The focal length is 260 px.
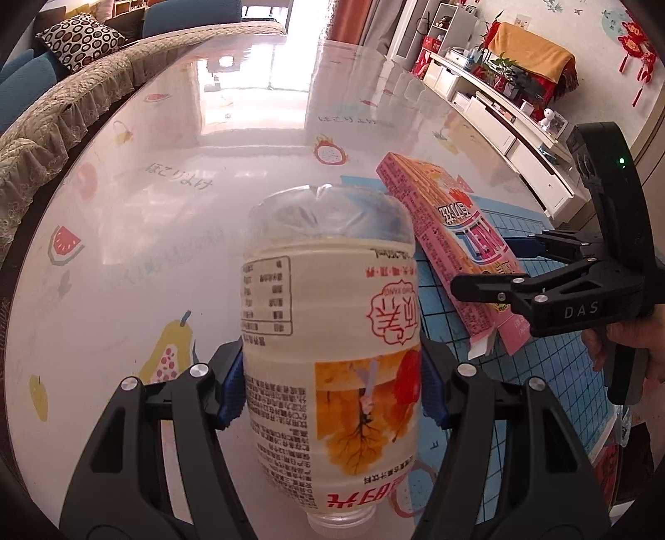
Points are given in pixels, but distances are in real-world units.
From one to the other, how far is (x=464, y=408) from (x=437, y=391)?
1.2 centimetres

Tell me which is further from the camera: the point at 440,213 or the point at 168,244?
the point at 440,213

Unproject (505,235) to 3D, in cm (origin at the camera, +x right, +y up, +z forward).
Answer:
(19.3, 2.7, 24.3)

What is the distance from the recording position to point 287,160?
224 millimetres

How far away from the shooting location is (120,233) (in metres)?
0.143

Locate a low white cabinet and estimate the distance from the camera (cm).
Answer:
(519, 124), 118.9 cm

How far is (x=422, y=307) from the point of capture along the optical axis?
168mm

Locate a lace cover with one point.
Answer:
[62, 104]

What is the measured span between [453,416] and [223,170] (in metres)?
0.229

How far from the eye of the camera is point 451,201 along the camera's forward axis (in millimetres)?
185

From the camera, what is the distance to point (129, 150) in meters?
0.192

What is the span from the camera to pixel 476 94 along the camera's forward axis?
4.858ft

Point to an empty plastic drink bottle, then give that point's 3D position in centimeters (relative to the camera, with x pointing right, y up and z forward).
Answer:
(333, 341), at (0.0, -2.3, 6.8)

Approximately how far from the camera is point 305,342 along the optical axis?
0.068 meters

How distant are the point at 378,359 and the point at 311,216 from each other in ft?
0.157

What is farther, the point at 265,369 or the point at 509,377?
the point at 509,377

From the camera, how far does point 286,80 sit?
356 mm

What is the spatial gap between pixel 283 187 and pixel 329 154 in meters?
0.073

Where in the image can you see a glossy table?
[207, 173]

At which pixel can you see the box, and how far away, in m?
(457, 233), 0.165 m

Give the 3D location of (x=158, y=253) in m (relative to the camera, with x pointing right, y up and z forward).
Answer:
(-0.119, 0.004, 0.145)
